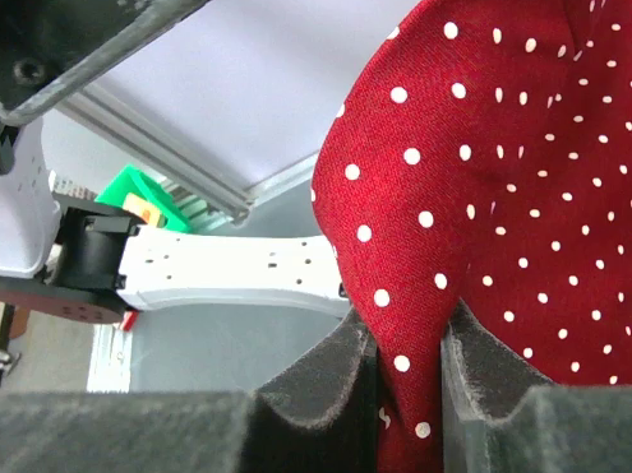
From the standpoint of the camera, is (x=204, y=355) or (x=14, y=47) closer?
(x=14, y=47)

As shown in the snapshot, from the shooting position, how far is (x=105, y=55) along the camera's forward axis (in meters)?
0.13

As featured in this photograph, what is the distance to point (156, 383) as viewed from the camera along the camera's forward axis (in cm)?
78.3

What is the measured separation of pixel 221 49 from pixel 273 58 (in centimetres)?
5.7

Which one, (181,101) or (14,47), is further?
(181,101)

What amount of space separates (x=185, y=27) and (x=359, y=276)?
1.863ft

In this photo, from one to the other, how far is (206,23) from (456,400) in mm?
599

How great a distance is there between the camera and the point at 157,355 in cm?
80.7

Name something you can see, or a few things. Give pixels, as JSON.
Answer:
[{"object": "skirt", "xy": [630, 137]}]

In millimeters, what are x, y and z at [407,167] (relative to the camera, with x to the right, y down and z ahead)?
(18, -13, 104)

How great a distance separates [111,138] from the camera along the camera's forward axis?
2.256 feet

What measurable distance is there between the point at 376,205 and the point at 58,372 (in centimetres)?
247.6

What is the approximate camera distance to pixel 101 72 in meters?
0.14

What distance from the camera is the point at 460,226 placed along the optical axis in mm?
109

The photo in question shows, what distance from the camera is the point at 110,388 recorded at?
2.747ft

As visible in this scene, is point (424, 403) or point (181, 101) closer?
point (424, 403)

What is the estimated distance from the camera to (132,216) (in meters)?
0.51

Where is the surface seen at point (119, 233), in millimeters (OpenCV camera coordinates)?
(-159, -2, 493)
